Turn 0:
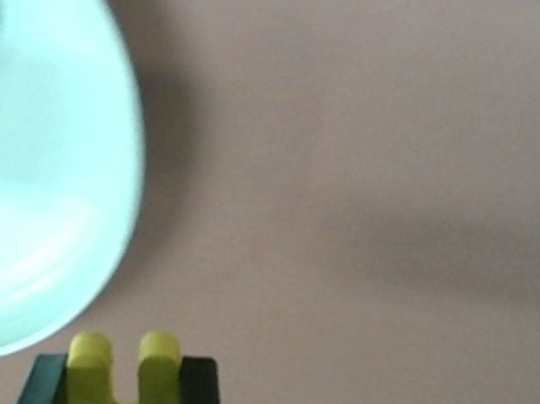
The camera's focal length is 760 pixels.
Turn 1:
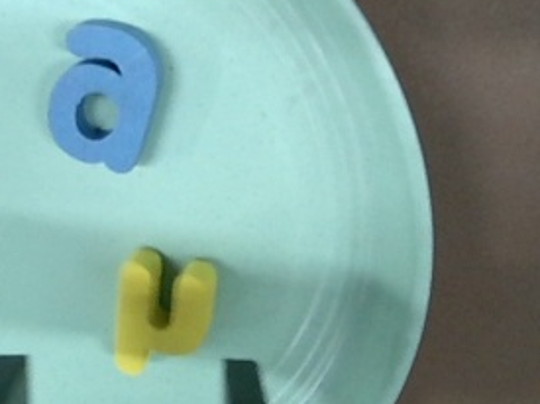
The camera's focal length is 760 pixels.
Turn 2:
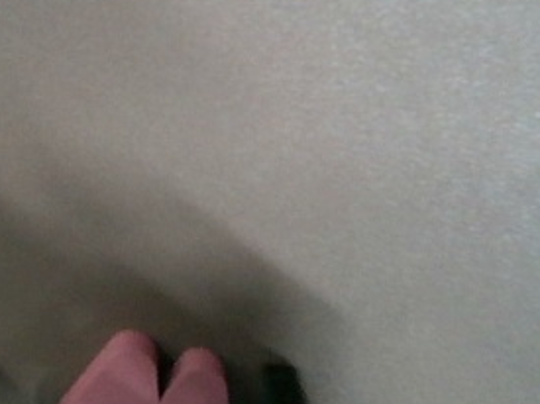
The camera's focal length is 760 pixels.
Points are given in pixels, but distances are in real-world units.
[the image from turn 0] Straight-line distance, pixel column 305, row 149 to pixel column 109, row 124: 6.4cm.
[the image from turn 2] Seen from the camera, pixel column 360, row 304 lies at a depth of 15.0cm.
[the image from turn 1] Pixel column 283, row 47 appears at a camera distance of 16.9cm.
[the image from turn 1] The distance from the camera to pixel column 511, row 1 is 17.1cm.
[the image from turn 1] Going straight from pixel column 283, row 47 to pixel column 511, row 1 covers 5.0cm.
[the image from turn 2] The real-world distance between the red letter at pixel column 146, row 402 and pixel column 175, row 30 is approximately 6.6cm.
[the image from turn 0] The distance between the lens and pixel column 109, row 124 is 24.2cm.
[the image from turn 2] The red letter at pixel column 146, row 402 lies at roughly 13.5cm from the camera.
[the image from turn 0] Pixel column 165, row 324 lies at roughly 29.1cm from the camera.
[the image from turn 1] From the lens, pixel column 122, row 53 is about 16.8cm away.
